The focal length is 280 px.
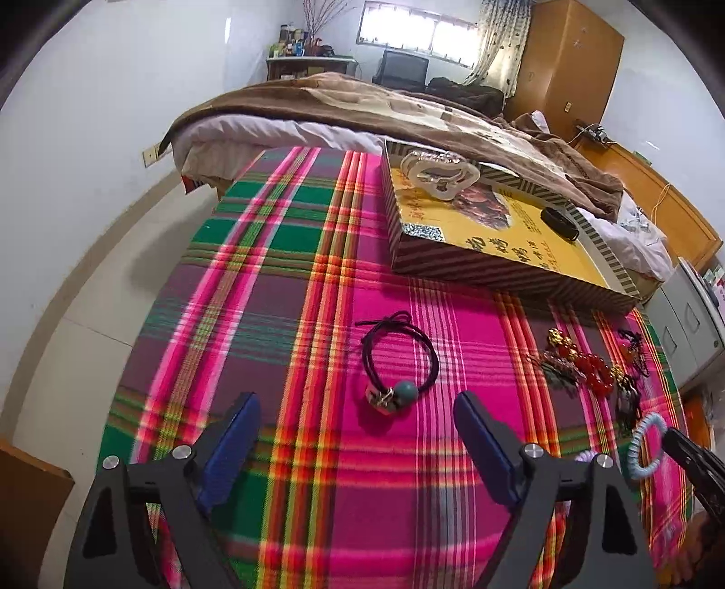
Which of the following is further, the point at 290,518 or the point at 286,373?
the point at 286,373

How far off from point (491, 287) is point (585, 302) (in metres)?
0.123

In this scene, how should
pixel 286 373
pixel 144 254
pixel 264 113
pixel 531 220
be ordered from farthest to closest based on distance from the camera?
1. pixel 144 254
2. pixel 264 113
3. pixel 531 220
4. pixel 286 373

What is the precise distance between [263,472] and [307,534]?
36 mm

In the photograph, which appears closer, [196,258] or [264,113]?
[196,258]

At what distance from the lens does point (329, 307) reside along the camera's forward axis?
174mm

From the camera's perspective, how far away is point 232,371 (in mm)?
137

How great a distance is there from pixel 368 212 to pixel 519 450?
233 millimetres

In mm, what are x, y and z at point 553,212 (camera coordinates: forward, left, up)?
(329, -296, 160)

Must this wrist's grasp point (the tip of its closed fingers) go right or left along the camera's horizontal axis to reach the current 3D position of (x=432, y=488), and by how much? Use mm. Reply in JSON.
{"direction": "right", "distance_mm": 36}

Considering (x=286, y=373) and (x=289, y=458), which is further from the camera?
(x=286, y=373)

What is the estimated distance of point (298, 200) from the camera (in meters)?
0.248

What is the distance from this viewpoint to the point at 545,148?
1.176m

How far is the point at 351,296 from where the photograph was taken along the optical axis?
0.182 metres

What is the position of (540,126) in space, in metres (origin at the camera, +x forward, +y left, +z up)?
(1.333, -1.309, 1.380)

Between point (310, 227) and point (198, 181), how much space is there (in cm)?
63.2

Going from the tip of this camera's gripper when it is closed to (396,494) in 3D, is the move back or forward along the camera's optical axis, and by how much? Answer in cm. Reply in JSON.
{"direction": "back", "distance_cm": 1.9}

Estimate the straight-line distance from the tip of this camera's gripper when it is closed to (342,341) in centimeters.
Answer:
3.7

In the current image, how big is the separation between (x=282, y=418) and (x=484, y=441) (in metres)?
0.093

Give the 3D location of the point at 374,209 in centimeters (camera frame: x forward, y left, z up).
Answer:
(25.5, -1.5, 10.4)

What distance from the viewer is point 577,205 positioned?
2.156 feet

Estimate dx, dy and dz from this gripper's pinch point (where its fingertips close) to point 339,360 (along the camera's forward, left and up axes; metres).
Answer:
(0.022, 0.011, 0.011)

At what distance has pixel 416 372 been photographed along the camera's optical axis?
154 millimetres

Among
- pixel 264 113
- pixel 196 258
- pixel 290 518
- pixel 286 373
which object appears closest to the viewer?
pixel 290 518

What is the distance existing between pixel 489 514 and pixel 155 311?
0.234m

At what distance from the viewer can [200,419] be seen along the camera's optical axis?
0.118 meters

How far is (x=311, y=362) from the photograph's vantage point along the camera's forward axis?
14.9 cm
